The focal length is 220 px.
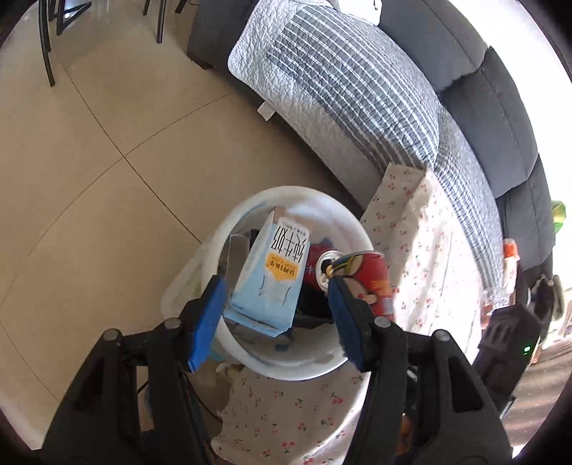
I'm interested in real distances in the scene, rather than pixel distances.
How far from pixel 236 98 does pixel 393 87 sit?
45.6 cm

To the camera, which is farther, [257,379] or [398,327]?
[257,379]

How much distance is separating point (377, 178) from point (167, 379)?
532 mm

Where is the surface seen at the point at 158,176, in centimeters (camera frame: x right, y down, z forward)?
(-27.1, -11.2, 44.3)

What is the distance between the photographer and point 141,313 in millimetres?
361

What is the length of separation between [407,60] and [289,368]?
84.1 cm

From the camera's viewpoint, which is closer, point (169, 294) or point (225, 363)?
point (169, 294)

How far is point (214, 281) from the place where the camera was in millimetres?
108

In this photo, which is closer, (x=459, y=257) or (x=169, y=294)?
(x=169, y=294)

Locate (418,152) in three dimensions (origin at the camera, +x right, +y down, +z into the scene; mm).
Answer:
(296, -152, 373)

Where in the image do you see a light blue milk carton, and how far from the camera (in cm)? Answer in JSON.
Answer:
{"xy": [272, 275], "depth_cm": 17.3}

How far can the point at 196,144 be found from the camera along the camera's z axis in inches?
19.76

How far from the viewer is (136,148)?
0.432 metres

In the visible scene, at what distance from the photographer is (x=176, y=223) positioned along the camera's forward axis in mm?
438

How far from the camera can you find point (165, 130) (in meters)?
0.474

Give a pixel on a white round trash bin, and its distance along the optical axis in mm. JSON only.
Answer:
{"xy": [315, 368], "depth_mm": 168}

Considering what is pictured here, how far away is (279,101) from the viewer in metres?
0.490

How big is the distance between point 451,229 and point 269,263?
0.409 meters

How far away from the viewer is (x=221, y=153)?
52.4 cm

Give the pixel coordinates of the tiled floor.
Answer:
(89, 179)
